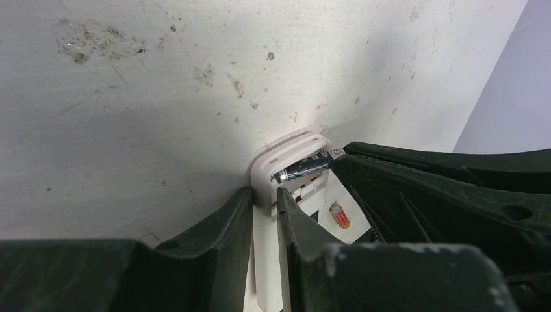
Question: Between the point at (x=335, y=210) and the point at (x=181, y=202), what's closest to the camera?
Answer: point at (x=181, y=202)

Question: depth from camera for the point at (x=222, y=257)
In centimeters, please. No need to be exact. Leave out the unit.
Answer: 7

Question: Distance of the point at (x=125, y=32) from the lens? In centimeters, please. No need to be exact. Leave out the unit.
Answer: 8

